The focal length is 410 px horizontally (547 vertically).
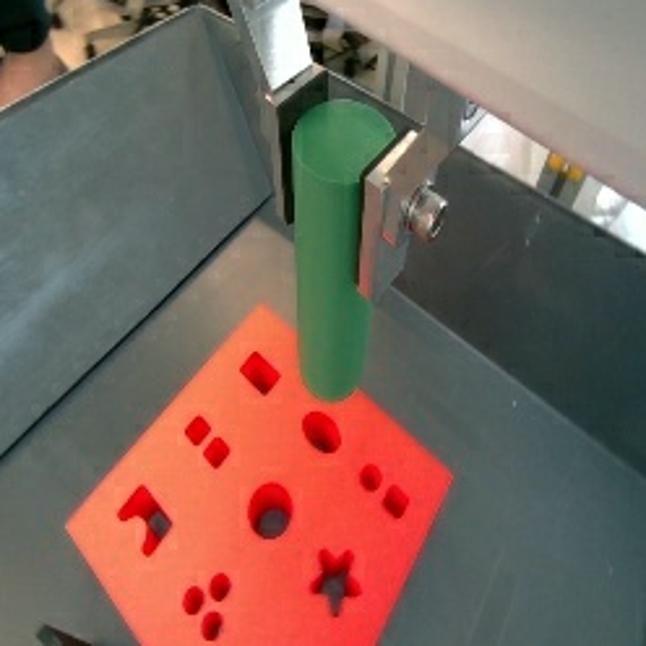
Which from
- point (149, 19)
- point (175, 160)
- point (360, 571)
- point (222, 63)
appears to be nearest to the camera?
point (360, 571)

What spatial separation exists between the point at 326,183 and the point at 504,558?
0.36 meters

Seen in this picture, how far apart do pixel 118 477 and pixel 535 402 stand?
421 mm

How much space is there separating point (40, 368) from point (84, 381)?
4.2 centimetres

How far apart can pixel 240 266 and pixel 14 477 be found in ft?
0.94

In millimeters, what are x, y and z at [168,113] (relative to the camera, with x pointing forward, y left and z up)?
(499, 193, 196)

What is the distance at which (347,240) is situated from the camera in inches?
4.95

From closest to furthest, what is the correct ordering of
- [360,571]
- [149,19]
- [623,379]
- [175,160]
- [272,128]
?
1. [272,128]
2. [360,571]
3. [623,379]
4. [175,160]
5. [149,19]

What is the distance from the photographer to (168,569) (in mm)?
307

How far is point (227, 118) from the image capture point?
1.799 feet

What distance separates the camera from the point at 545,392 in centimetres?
44.4

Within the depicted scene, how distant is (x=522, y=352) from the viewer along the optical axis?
17.52 inches

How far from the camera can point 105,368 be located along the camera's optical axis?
0.44 meters

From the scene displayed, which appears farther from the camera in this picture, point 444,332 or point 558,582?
point 444,332

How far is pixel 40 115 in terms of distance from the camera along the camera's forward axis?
41.9cm

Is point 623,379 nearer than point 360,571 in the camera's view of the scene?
No

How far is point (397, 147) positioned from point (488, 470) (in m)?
0.36

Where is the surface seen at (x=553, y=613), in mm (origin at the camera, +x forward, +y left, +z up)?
(353, -199, -189)

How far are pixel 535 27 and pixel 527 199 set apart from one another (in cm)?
37.2

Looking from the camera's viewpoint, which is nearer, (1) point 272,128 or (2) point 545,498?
(1) point 272,128

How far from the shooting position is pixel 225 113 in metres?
0.55

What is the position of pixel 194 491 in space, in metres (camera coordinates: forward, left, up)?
(0.335, 0.107, -0.105)

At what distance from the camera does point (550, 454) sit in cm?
42.0
